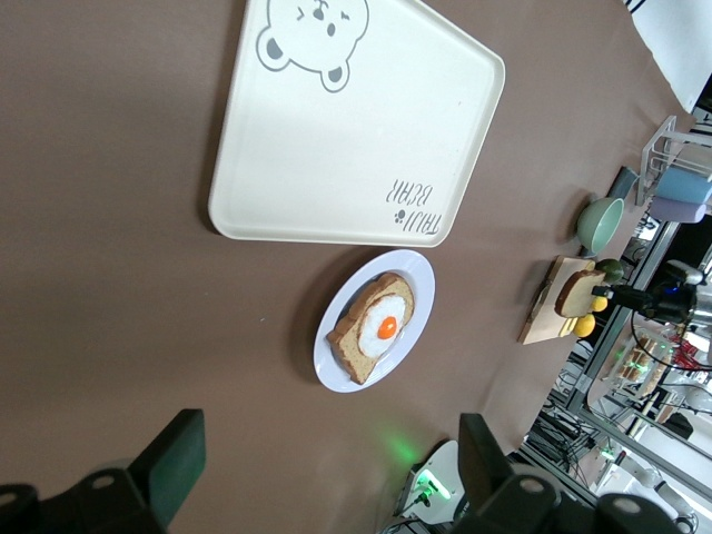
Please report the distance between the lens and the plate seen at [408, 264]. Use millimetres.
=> Around 586 mm
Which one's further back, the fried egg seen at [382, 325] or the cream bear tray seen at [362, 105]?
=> The fried egg
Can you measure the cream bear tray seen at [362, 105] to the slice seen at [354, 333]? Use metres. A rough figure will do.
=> Around 0.27 m
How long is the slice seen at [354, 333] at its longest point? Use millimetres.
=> Around 138 mm
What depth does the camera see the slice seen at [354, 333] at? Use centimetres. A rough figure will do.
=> Around 54 cm
